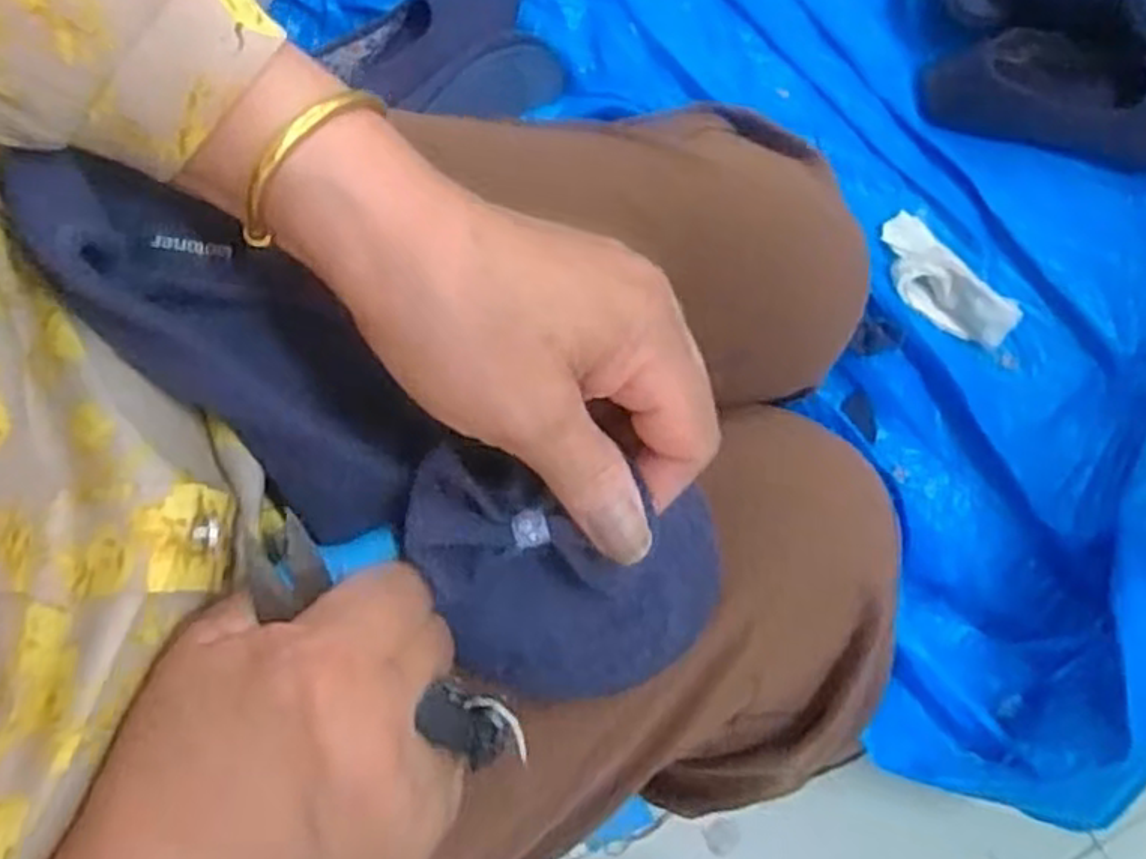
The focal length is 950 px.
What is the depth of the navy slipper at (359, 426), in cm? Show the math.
Edges: (0, 185), (716, 610)
True size across the view ≈ 25.0 cm
Size in the image = √((716 - 0)² + (610 - 185)²) = 833 px
Distance = focal length × true size / size in the image = 950 × 25.0 / 833 = 28.5 cm
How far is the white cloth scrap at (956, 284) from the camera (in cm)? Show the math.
Edges: (880, 229), (1006, 339)
True size across the view ≈ 13.8 cm
Size in the image = √((1006 - 880)² + (339 - 229)²) = 167 px
Distance = focal length × true size / size in the image = 950 × 13.8 / 167 = 78.5 cm
